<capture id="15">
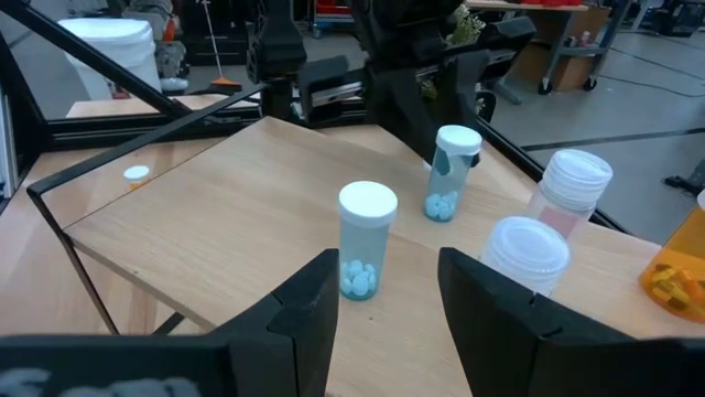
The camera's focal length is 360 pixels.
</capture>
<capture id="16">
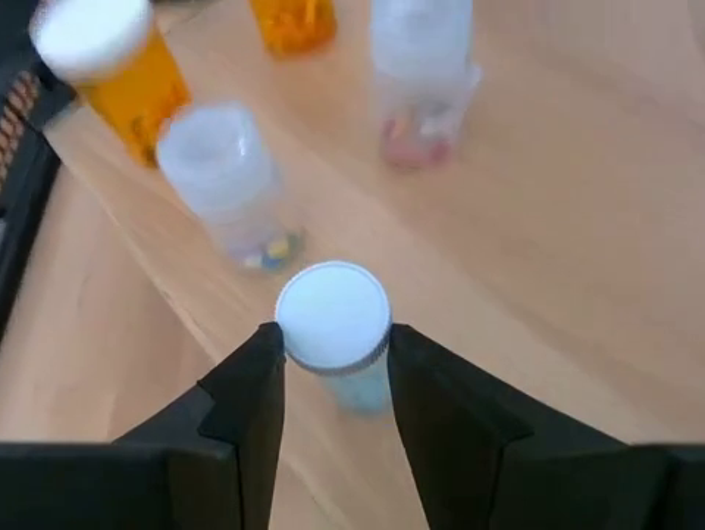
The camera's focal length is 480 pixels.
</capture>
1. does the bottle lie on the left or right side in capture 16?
left
